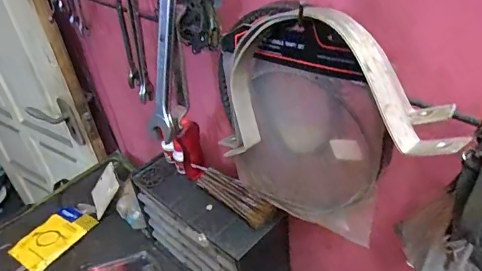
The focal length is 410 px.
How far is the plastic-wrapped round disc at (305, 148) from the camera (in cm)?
49.6
